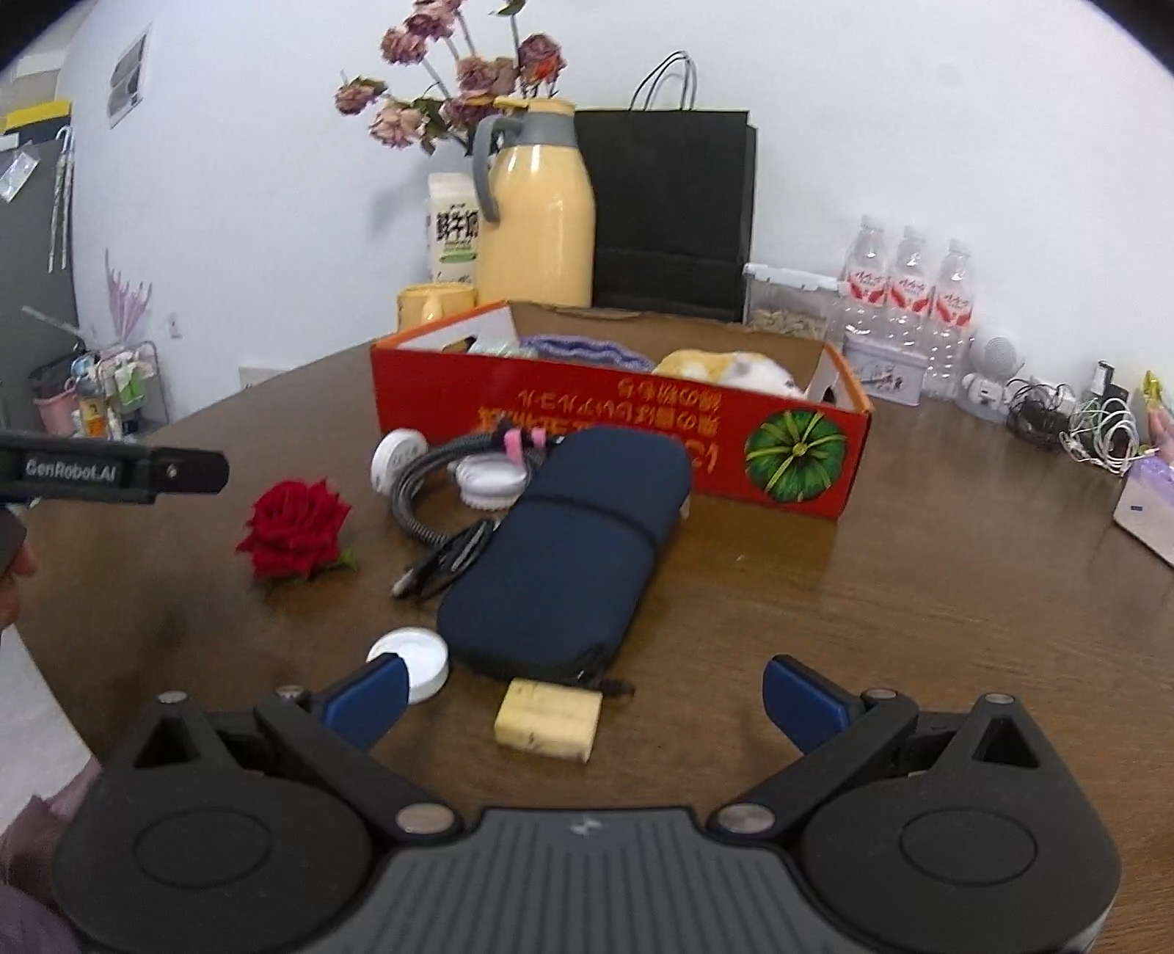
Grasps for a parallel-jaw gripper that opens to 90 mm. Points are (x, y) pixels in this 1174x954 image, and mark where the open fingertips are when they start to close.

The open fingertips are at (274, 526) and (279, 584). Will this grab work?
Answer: Yes

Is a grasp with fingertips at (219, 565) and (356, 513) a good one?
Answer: Yes

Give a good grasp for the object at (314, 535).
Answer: [[217, 568], [361, 511]]

